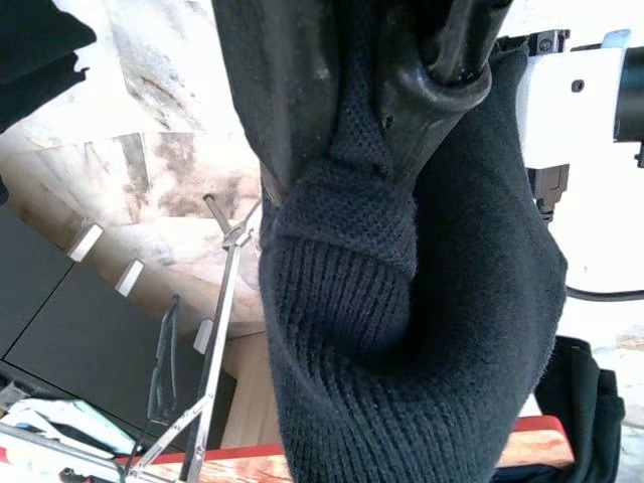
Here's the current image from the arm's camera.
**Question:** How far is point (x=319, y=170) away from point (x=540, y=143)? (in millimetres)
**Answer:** 193 mm

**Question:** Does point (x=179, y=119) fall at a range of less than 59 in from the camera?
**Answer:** yes

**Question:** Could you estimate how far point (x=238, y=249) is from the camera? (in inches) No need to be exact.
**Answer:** 37 in

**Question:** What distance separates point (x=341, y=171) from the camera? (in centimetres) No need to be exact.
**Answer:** 6 cm

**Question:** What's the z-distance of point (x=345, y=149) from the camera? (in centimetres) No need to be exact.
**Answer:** 6 cm

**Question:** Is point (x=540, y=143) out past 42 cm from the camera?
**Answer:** no

